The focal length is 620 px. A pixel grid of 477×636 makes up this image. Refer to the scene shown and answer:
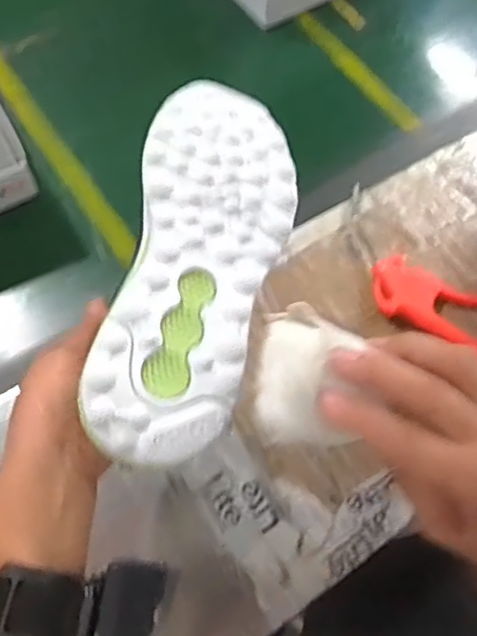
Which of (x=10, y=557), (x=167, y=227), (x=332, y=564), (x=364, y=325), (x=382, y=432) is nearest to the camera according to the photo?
(x=382, y=432)

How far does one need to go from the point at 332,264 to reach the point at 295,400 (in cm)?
31.4

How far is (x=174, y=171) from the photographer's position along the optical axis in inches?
14.59

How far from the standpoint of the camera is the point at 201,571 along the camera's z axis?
1.590ft

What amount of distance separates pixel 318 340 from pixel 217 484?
244 mm

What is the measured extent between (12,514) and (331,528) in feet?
0.866

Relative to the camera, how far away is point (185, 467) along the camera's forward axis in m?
0.505

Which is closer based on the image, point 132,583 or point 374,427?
point 374,427

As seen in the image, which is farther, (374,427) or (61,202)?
(61,202)

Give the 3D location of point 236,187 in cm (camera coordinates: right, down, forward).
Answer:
(-0.1, -8.1, 38.0)

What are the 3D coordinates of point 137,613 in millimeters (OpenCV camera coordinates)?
(-53, 156, 339)

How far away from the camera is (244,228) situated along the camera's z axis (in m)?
0.373

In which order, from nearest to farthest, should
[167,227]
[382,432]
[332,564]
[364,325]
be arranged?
[382,432]
[167,227]
[332,564]
[364,325]

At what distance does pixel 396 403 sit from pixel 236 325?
10.9 cm

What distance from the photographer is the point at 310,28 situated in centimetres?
77.0

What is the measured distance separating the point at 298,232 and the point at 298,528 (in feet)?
0.882

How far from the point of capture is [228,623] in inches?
18.60

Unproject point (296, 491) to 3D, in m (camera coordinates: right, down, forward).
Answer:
(0.047, 0.139, 0.504)

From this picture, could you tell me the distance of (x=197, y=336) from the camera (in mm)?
346

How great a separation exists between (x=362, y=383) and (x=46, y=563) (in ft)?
0.603

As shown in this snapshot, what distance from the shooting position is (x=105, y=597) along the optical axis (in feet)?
1.090

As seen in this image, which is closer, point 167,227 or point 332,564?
point 167,227

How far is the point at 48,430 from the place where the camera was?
1.105ft
